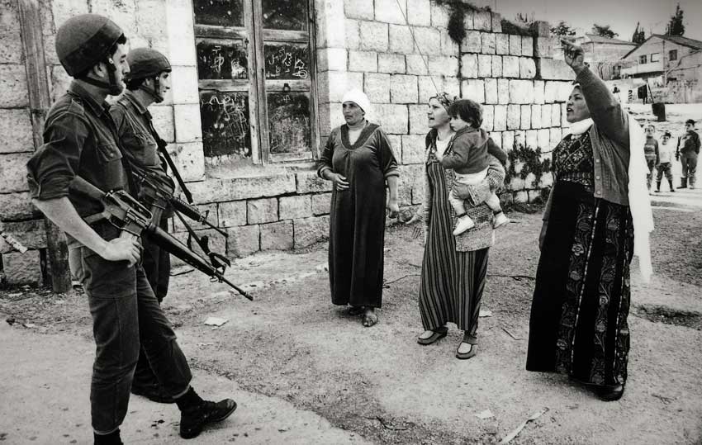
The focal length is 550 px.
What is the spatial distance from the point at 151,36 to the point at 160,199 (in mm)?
3219

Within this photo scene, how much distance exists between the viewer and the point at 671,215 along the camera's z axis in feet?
27.0

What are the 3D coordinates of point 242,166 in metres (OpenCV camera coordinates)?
(-1.33, -0.69, 6.68)

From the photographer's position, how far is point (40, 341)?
4113 mm

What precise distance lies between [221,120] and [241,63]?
2.40 ft

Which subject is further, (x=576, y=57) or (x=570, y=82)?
(x=570, y=82)

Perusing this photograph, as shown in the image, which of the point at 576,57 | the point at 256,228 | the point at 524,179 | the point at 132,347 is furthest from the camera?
the point at 524,179

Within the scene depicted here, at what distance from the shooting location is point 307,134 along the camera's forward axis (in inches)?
281

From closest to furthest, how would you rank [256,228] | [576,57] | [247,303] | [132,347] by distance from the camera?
[132,347], [576,57], [247,303], [256,228]

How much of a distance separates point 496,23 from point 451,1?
3.91 ft

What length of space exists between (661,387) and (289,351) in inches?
95.7

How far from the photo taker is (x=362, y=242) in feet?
14.6

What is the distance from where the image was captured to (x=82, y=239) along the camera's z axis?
83.9 inches

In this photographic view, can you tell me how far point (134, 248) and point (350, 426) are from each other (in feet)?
4.92

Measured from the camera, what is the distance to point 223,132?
651 centimetres

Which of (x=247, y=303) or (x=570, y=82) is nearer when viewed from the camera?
(x=247, y=303)

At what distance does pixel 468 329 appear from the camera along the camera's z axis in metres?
3.88

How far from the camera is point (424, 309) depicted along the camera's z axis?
404 centimetres

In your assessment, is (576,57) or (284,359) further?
(284,359)

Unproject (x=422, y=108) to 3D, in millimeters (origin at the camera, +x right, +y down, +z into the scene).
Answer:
(1046, -1668, 8008)

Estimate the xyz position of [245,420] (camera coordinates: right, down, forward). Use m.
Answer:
(-0.57, 1.08, 2.99)

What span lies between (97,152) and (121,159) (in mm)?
250

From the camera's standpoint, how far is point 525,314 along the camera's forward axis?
472 cm
